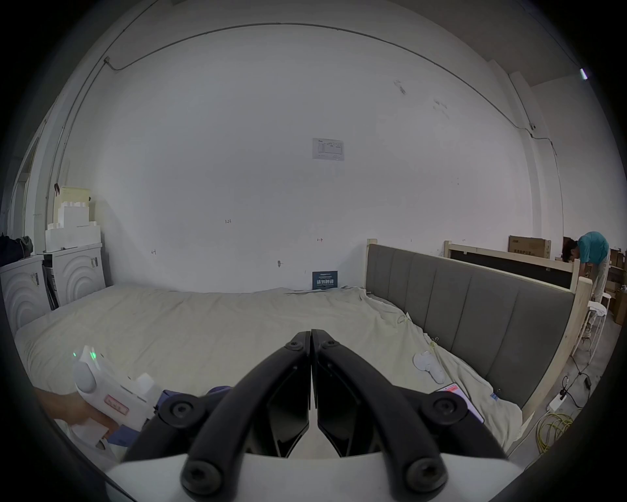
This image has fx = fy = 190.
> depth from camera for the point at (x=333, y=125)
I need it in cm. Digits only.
114.0
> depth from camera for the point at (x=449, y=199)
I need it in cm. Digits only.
135.8
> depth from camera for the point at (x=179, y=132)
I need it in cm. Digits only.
96.2
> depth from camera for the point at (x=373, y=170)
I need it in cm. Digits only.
122.6
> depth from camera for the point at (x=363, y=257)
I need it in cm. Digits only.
129.3
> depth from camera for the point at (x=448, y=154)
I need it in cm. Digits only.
130.2
